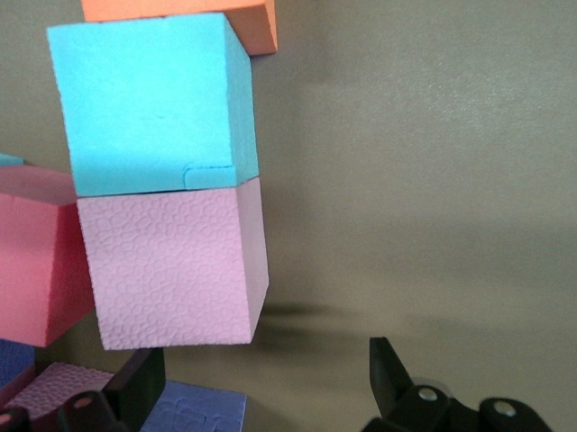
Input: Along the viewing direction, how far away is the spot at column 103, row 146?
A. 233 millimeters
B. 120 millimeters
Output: B. 120 millimeters
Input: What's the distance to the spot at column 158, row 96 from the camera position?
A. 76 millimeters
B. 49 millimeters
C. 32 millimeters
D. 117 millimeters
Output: D. 117 millimeters
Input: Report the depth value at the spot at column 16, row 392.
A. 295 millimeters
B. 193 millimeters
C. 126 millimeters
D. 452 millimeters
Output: B. 193 millimeters
